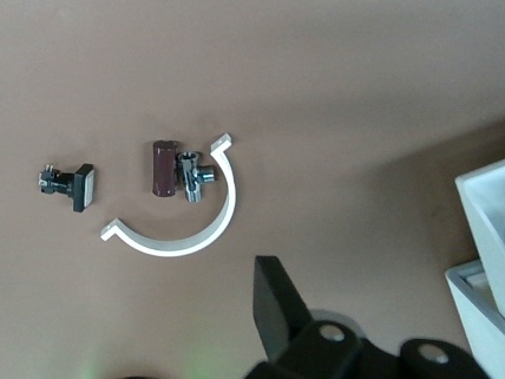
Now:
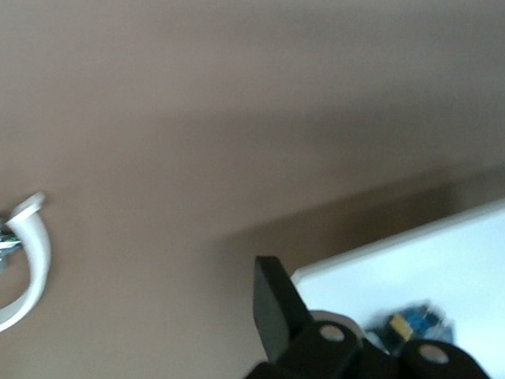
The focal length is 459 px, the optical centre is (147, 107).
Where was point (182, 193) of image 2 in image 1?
[344, 126]
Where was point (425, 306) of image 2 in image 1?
out of view
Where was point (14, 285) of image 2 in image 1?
[209, 211]
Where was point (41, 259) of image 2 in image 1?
[231, 187]
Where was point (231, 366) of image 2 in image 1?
[392, 282]
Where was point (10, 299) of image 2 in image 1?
[203, 224]
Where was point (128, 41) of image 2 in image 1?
[296, 4]
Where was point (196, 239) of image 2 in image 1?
[357, 166]
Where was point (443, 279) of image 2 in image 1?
out of view
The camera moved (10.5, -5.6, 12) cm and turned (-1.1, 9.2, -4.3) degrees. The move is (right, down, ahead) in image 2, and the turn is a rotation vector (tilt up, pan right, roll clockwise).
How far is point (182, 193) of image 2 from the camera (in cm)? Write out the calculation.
Match in image 1: (344, 126)
Lens distortion: small
With the camera's turn undone = (344, 126) rotated by (1.1, -9.2, 4.3) degrees = (260, 128)
Parallax in x = 260 - 182 = 78 px
Pixels from centre = 260 - 147 = 113 px
Depth = (focal length * move right - pixels from centre * move ahead) / parallax = (459 * 10.5 - 113 * 12) / 78 = (4819.5 - 1356) / 78 = 3463.5 / 78 = 44.4 cm
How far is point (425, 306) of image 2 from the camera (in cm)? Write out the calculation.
Match in image 1: out of view, so can't triangulate
Depth: about 39.2 cm
